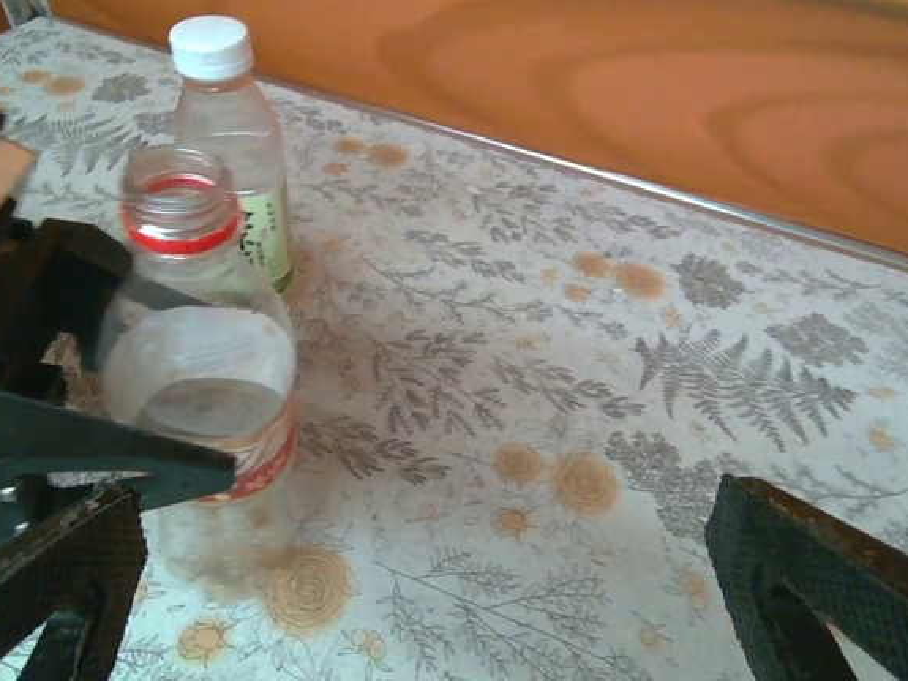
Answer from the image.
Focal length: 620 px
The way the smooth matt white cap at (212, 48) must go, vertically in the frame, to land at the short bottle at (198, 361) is down.
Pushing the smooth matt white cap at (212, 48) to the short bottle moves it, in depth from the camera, closer
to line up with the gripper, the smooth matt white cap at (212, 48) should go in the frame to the right.
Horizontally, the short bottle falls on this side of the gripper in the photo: left
